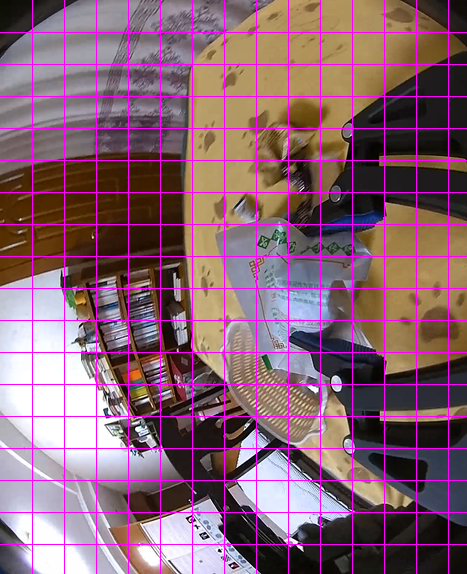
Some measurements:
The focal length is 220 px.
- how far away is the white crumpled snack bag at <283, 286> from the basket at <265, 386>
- Roughly 28 cm
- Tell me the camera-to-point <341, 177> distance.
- Roughly 7 cm
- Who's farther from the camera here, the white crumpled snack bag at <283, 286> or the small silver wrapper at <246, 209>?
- The small silver wrapper
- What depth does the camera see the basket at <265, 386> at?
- Roughly 33 cm
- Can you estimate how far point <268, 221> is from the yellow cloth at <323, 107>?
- Roughly 21 cm
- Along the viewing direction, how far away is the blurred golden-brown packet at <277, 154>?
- Roughly 20 cm
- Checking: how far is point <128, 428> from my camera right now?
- Roughly 220 cm
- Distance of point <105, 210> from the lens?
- Roughly 134 cm
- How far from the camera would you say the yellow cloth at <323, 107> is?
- Roughly 17 cm
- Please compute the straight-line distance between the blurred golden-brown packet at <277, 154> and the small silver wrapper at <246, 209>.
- Roughly 11 cm
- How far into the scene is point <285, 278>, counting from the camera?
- Roughly 10 cm
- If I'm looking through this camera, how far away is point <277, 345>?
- Roughly 13 cm
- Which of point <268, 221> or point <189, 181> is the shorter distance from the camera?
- Point <268, 221>
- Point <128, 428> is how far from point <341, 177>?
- Roughly 318 cm
